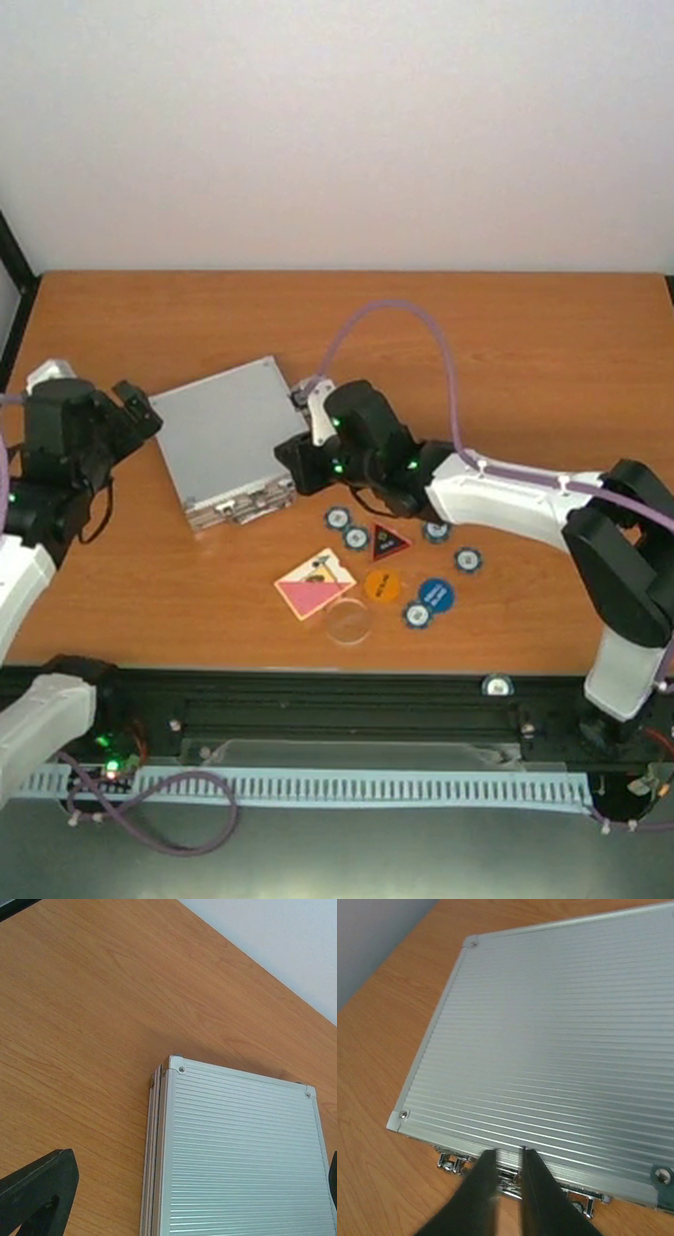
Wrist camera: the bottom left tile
Question: Give the lateral move that would center the gripper on the case @ (240, 1158). (Unit: centimeters)
Answer: right by 3.6 cm

Question: Is the gripper going to be short of the case @ (240, 1158) even after moving 8 cm in the direction it points?
Answer: yes

